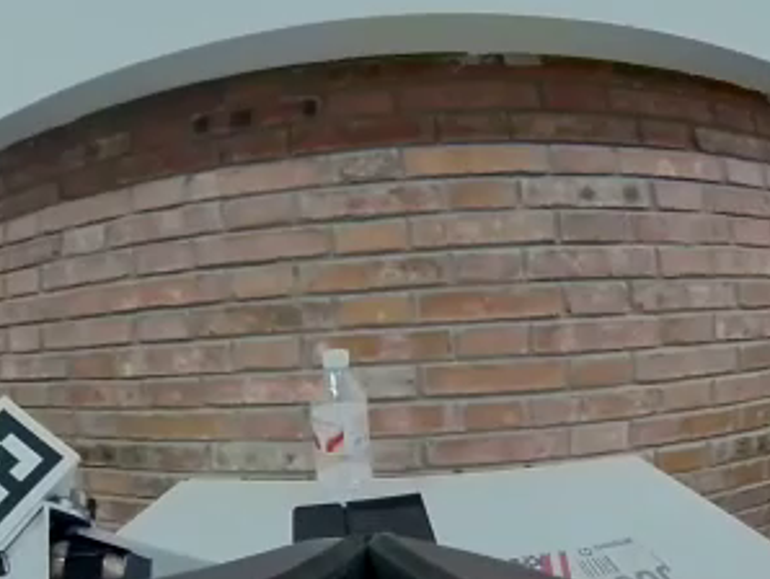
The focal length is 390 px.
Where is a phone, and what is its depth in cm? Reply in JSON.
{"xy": [365, 520], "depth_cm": 32.7}
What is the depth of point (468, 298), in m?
0.61
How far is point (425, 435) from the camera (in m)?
0.63
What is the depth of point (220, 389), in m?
0.65
